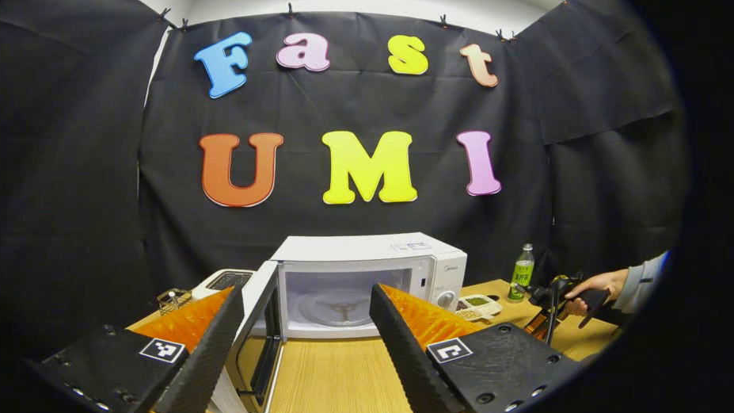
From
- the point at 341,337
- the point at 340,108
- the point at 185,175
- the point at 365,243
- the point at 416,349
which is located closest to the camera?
the point at 416,349

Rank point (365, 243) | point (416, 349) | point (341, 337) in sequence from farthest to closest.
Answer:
point (365, 243), point (341, 337), point (416, 349)

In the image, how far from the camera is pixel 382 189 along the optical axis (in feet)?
2.826

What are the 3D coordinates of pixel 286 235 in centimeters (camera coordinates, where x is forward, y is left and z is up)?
(78.6, 25.7, -11.2)

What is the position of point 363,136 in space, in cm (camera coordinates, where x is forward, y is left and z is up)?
(85.6, 0.8, 27.5)

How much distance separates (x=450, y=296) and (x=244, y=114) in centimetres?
88.4

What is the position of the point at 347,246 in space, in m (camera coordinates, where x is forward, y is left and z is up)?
(0.575, 0.041, -0.104)

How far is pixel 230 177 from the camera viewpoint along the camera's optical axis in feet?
2.419

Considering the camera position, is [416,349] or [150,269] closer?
[416,349]

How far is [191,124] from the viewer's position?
688 mm

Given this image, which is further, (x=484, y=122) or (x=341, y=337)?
(x=484, y=122)

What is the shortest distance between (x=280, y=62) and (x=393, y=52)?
0.470 metres

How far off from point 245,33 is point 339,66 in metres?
0.457

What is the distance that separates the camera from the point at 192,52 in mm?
668

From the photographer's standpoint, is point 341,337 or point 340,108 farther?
point 340,108

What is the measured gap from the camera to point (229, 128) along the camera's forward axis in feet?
2.435

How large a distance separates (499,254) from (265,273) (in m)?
0.902

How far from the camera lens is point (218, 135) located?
28.62 inches

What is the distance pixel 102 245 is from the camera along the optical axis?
439 mm

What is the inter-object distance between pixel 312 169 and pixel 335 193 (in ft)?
0.389

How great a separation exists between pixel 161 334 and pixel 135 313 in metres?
0.910

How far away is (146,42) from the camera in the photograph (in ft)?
1.571

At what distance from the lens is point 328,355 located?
42.3cm
